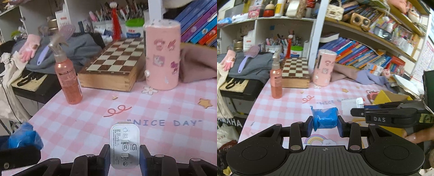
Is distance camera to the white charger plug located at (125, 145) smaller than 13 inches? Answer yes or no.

Yes.

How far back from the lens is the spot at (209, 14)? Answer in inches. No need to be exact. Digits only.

17

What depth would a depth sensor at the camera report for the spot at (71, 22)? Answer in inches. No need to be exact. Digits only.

29

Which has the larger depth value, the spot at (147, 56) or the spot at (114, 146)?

spot at (147, 56)

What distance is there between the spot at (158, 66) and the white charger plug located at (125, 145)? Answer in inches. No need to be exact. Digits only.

11

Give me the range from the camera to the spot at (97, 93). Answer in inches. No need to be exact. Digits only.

17

